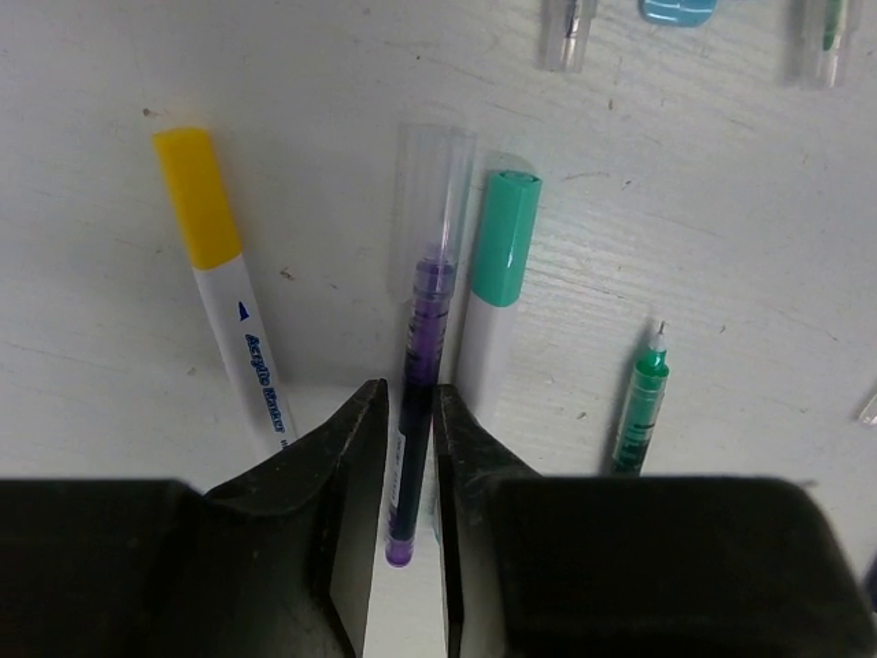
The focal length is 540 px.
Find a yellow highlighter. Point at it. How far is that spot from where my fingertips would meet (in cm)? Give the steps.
Where the fingertips would meet: pixel (408, 394), depth ≈ 14.9 cm
Yellow highlighter: pixel (184, 150), depth ≈ 11.7 cm
Ahead = object depth − fingertip depth = 11.7 − 14.9 = -3.2 cm
Right of the fingertips ≈ -4.8 cm
Down from the fingertips ≈ -5.7 cm
Total distance = √(ahead² + right² + down²) = √((-3.2)² + (-4.8)² + (-5.7)²) = 8.1 cm
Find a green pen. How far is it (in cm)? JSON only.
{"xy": [650, 376], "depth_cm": 14.7}
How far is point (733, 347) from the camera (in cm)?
15.0
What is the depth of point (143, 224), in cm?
13.2
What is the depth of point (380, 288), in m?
0.141
